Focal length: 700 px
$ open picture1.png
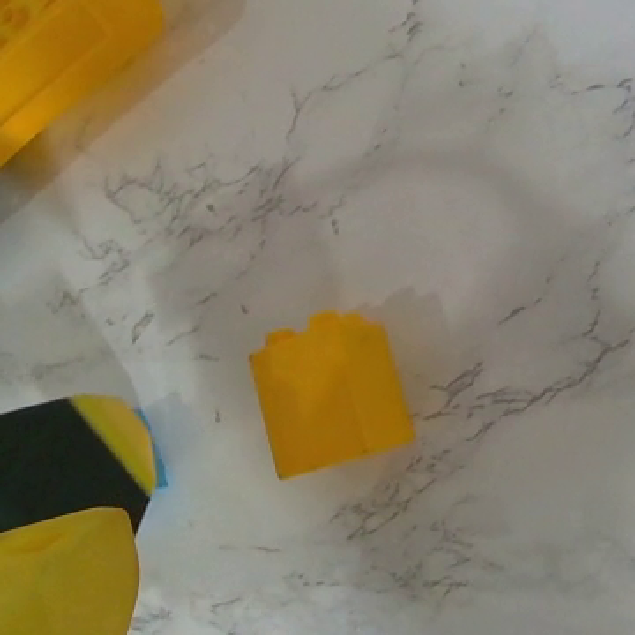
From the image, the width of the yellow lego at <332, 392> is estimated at 4 centimetres.
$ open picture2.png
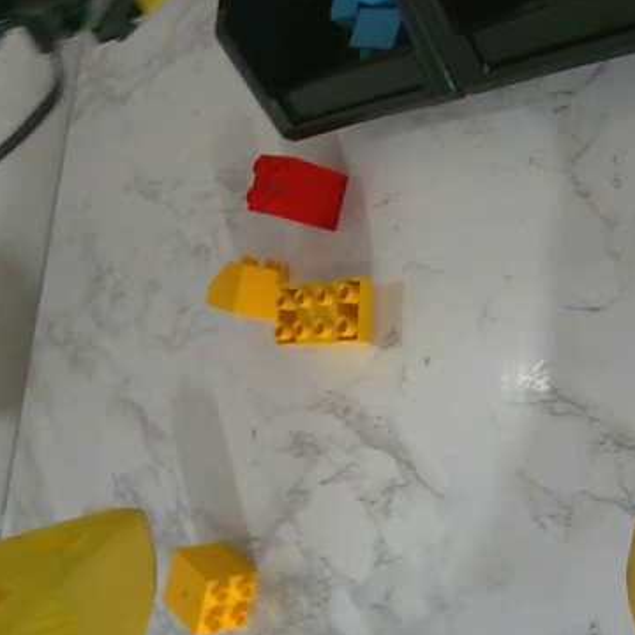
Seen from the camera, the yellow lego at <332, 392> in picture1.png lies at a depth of 19 centimetres.
